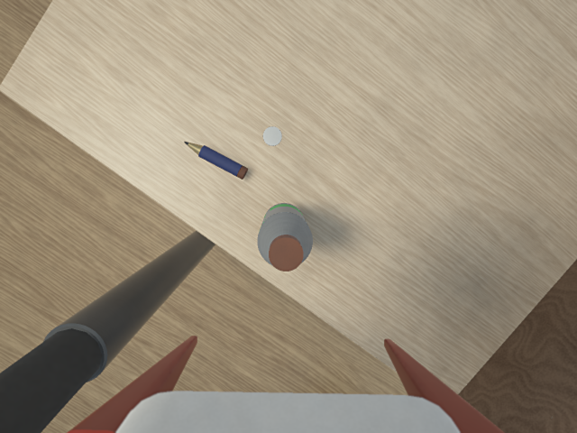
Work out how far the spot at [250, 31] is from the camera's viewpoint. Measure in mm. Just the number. 407
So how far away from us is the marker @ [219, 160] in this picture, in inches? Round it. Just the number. 16
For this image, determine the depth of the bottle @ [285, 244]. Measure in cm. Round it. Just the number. 27
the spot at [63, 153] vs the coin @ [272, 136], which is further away spot at [63, 153]
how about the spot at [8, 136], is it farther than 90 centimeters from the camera Yes
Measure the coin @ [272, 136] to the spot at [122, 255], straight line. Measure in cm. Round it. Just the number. 124
